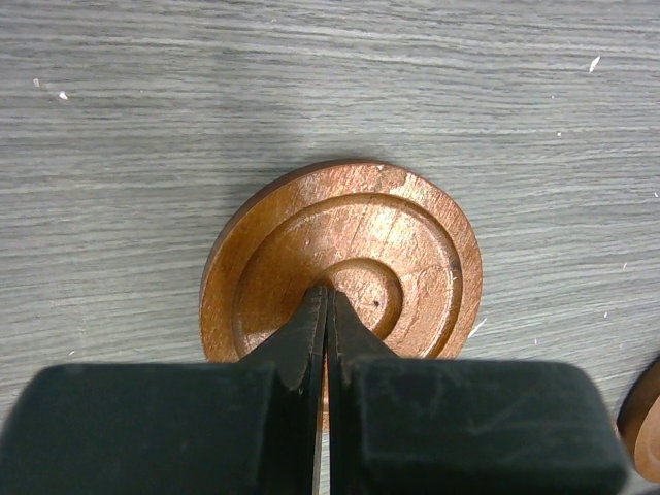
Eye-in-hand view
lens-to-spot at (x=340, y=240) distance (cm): 14
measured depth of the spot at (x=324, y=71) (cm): 13
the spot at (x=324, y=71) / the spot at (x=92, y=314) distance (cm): 11
